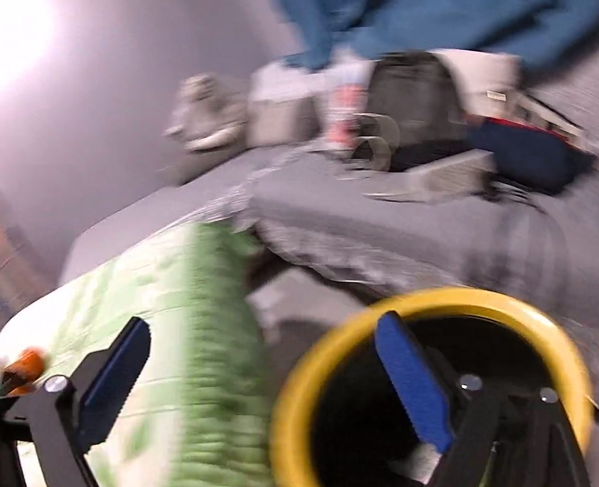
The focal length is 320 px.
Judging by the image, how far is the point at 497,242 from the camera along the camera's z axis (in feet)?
1.667

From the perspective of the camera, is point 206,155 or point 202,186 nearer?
point 202,186

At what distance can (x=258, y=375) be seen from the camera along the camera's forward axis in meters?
0.376

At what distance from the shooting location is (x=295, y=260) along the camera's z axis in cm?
117.0

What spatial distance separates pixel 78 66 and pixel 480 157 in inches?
88.27

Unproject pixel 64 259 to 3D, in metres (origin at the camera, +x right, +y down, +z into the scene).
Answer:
(-1.587, 0.122, 1.701)

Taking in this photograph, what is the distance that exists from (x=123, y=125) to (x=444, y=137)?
1905mm

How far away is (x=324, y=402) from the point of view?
26.7 cm

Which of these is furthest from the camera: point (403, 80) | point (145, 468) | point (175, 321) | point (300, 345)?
point (300, 345)

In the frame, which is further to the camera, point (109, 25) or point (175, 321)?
point (109, 25)

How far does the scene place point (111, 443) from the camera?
21.9 centimetres

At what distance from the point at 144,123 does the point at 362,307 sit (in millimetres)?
1790

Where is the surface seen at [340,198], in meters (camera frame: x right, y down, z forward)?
(0.113, -0.122, 0.851)

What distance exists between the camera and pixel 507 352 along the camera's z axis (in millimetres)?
263

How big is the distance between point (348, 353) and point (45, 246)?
2171mm

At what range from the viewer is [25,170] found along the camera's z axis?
1.407m

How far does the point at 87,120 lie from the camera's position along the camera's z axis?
5.211ft

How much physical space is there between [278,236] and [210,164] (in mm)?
923

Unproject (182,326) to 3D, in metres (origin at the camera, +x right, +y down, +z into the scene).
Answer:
(-0.148, 0.108, 0.374)

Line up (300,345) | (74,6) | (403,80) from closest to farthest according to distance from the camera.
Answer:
(403,80)
(300,345)
(74,6)

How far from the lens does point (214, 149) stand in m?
1.866

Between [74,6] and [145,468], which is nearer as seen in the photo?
[145,468]

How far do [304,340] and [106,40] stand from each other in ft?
7.200
